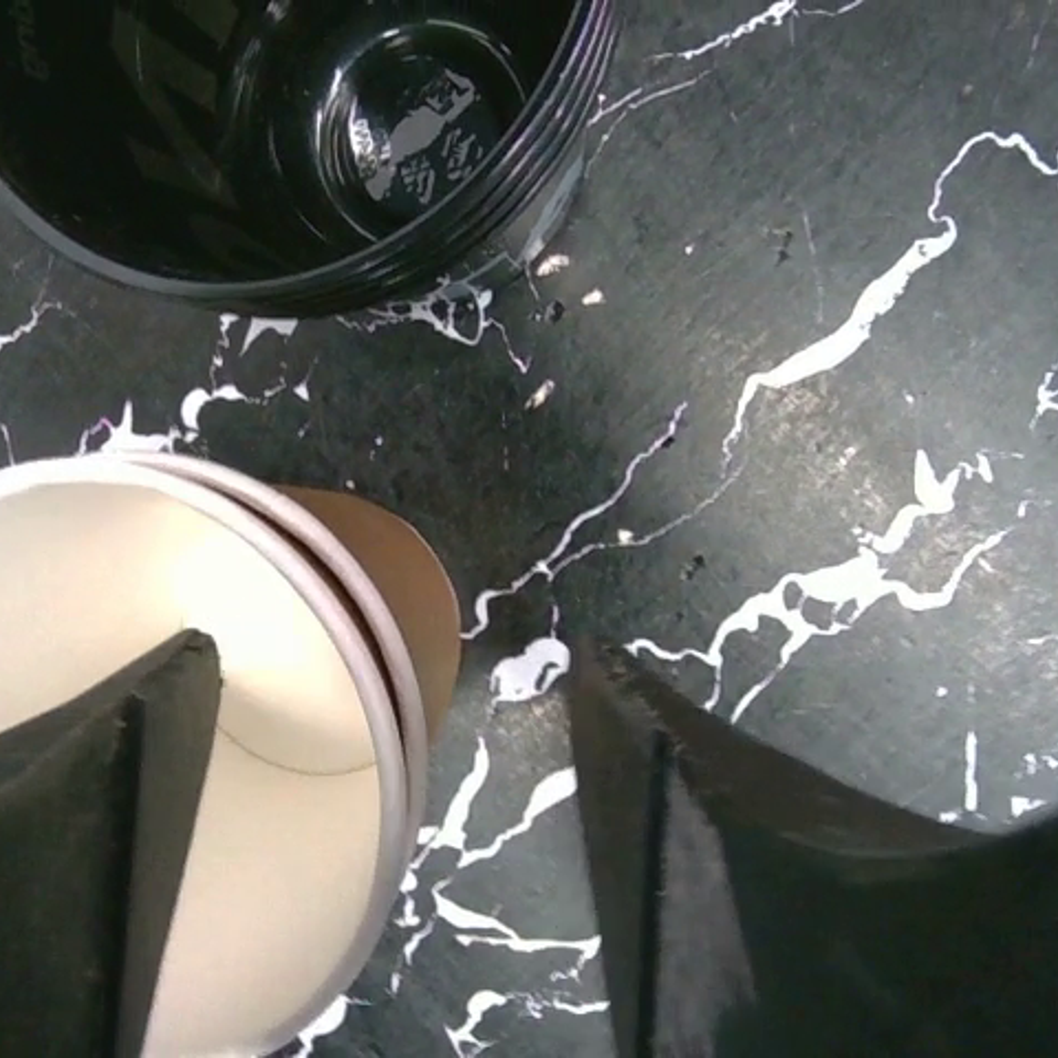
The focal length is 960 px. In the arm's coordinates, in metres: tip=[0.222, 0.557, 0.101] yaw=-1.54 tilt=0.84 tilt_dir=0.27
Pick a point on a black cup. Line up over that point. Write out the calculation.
Black cup: at (281, 155)
Going straight down, the gripper lands at: (385, 651)
Offset right in the image ≈ -0.035 m
Offset up in the image ≈ 0.092 m
Image right, in the arm's axes = (cos(yaw), sin(yaw)) = (cos(-1.54), sin(-1.54)) = (0.031, -1.000)
Image up, in the arm's axes = (-sin(yaw), cos(yaw)) = (1.000, 0.031)
Move = offset right × image right + offset up × image up = -0.035 × (0.031, -1.000) + 0.092 × (1.000, 0.031) = (0.091, 0.038) m
New position = tip + move = (0.222, 0.557) + (0.091, 0.038) = (0.313, 0.595) m
Distance to move = √(0.091² + 0.038²) = 0.099 m
Already lined up (within 0.02 m)? 0.099 ≥ 0.02, so no
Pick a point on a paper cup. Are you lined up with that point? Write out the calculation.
Paper cup: at (80, 556)
Going straight down, the gripper lands at: (385, 651)
Offset right in the image ≈ -0.054 m
Offset up in the image ≈ 0.014 m
Image right, in the arm's axes = (cos(yaw), sin(yaw)) = (cos(-1.54), sin(-1.54)) = (0.031, -1.000)
Image up, in the arm's axes = (-sin(yaw), cos(yaw)) = (1.000, 0.031)
Move = offset right × image right + offset up × image up = -0.054 × (0.031, -1.000) + 0.014 × (1.000, 0.031) = (0.012, 0.054) m
New position = tip + move = (0.222, 0.557) + (0.012, 0.054) = (0.234, 0.611) m
Distance to move = √(0.012² + 0.054²) = 0.055 m
Lined up (within 0.02 m)? 0.055 ≥ 0.02, so no
